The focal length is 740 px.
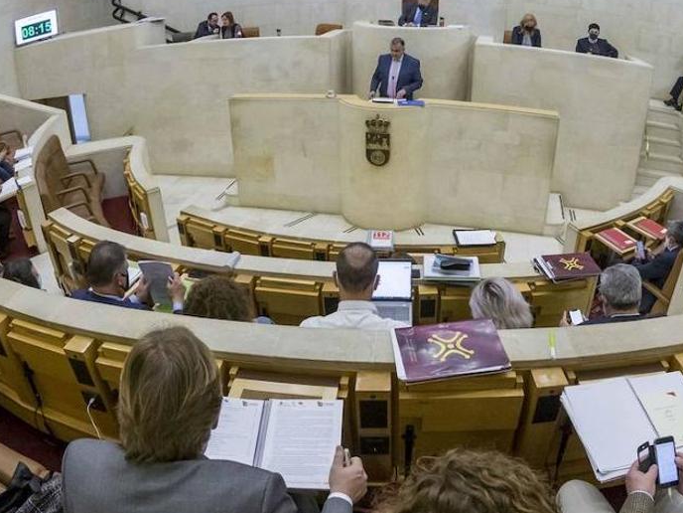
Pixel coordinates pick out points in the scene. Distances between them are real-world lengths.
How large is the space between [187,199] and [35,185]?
3.79 m

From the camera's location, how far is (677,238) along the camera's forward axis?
576cm

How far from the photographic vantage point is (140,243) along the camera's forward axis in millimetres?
4797

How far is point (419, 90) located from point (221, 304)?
856 centimetres

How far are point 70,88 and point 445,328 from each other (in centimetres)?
1012

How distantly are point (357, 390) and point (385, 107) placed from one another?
594 cm

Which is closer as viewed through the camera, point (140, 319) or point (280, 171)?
point (140, 319)

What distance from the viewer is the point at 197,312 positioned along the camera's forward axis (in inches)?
117

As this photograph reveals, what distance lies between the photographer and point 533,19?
1082 centimetres

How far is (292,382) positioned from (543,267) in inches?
83.7

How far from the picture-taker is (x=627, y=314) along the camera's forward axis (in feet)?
11.2

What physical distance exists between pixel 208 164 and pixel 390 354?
30.2ft

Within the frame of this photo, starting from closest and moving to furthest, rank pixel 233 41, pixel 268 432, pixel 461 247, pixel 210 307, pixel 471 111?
pixel 268 432
pixel 210 307
pixel 461 247
pixel 471 111
pixel 233 41

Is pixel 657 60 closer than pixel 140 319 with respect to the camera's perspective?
No

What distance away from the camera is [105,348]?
2.96 meters

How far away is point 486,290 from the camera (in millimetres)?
3349

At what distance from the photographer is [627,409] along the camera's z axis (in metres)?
2.52

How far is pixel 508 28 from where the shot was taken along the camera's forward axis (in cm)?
1259

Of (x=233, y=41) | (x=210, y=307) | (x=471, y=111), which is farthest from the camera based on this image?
(x=233, y=41)

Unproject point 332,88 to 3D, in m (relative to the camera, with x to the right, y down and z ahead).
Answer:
(-0.15, -2.53, 11.10)

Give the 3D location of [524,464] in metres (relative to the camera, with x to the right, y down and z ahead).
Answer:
(0.37, 0.42, 1.51)

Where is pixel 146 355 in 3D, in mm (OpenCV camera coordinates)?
(-452, 228, 1722)

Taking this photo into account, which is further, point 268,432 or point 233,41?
point 233,41
